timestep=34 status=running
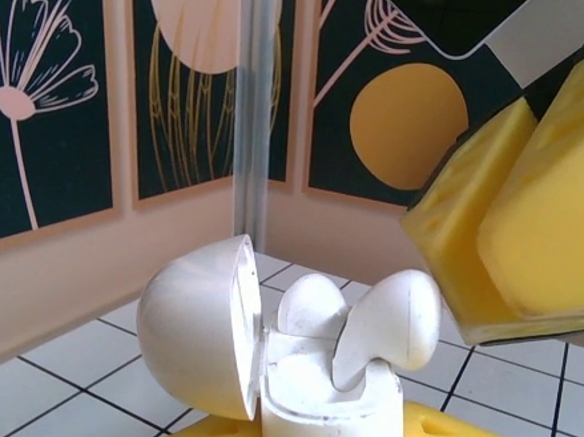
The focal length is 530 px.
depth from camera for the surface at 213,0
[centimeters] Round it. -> Roughly 76 centimeters.
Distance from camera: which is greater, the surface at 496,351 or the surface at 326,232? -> The surface at 326,232.
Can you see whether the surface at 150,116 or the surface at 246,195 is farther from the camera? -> The surface at 246,195.
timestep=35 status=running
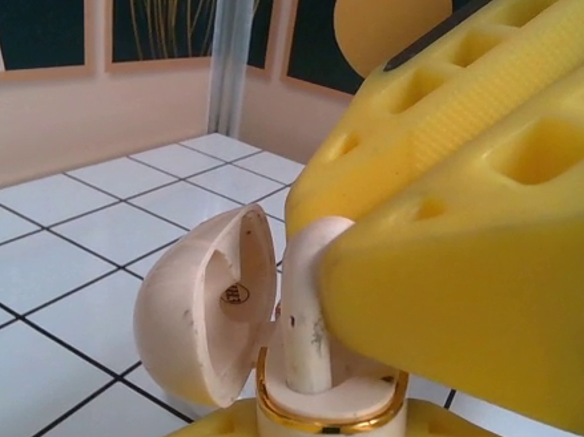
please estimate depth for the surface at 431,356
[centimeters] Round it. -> Roughly 6 centimeters.
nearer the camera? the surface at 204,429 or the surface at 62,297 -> The surface at 204,429.
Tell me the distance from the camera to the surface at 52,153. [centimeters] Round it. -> Roughly 67 centimeters.
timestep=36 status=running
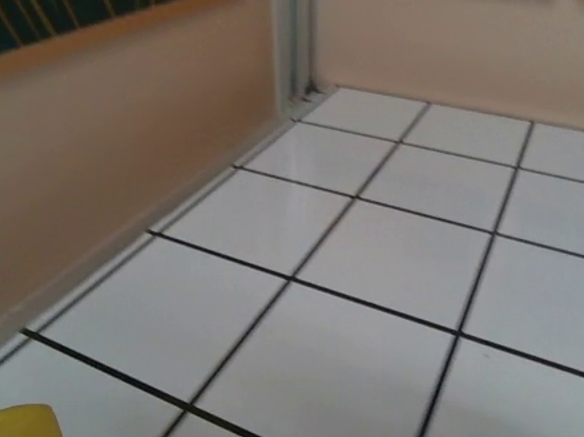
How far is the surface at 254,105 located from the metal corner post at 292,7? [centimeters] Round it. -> Roughly 11 centimeters.
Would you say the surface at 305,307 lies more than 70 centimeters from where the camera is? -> No.
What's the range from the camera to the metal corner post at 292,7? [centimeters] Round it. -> Roughly 57 centimeters.
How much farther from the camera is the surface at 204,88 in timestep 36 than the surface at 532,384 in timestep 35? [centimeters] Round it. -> 43 centimeters.
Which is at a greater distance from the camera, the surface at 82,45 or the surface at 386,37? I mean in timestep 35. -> The surface at 386,37.
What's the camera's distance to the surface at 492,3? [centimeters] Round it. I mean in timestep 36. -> Roughly 50 centimeters.
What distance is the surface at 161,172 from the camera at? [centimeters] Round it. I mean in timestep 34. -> Roughly 74 centimeters.
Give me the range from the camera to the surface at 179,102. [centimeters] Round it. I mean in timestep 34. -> Roughly 74 centimeters.
